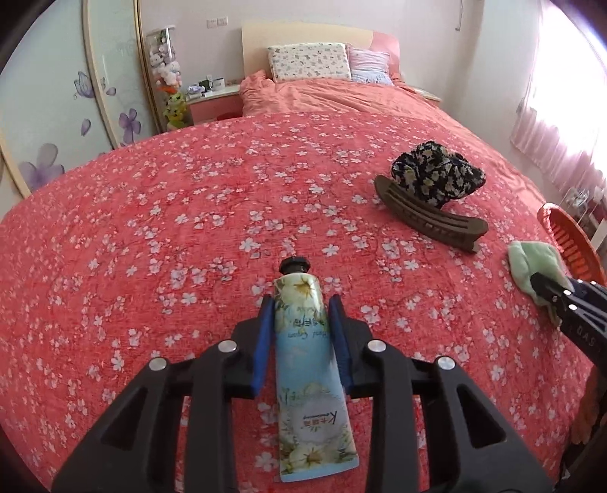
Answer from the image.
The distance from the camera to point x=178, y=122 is one hundred fifty-seven centimetres.
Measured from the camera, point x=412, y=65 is one hundred seventy centimetres away.
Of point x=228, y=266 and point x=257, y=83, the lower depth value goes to point x=228, y=266.
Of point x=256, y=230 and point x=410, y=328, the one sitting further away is point x=256, y=230.
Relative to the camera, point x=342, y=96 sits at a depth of one hundred twenty centimetres.
